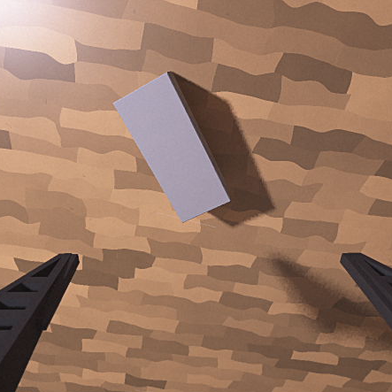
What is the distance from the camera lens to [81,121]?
7.90 inches

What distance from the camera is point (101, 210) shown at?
22.5cm

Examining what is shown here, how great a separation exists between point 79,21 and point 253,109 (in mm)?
115

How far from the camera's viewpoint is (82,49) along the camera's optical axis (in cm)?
18.5

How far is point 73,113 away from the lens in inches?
7.82

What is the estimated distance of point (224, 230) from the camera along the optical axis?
9.19 inches

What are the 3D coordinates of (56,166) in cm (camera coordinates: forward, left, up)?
(21.2, 9.7, 2.1)

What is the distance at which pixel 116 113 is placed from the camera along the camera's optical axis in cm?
19.9

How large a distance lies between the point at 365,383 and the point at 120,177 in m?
0.302

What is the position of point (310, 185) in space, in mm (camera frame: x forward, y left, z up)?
(221, -80, 7)

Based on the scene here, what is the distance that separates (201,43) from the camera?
0.185 metres

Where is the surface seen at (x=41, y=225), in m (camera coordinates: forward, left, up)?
(0.229, 0.117, -0.022)

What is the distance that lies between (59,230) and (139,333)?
0.119m

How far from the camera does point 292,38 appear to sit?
0.186 metres

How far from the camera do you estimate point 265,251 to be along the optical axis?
0.790ft
